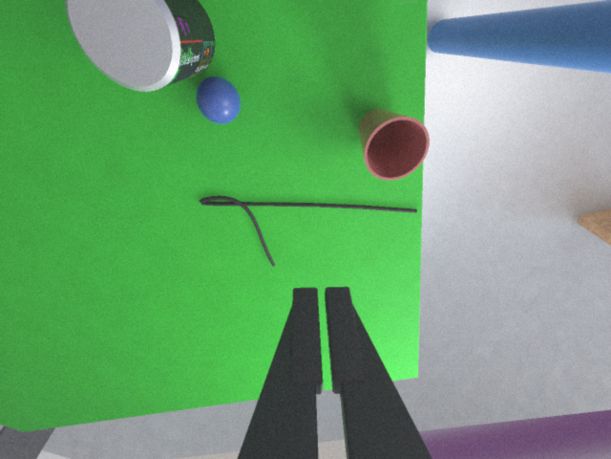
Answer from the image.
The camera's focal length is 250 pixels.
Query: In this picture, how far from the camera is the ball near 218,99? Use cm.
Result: Approx. 26.2 centimetres
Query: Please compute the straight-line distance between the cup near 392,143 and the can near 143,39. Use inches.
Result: Approx. 10.5 inches
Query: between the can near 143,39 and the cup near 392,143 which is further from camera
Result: The cup
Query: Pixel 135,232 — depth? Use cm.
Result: Approx. 41.8 centimetres
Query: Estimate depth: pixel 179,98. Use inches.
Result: Approx. 11.8 inches
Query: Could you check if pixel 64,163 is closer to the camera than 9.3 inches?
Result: No
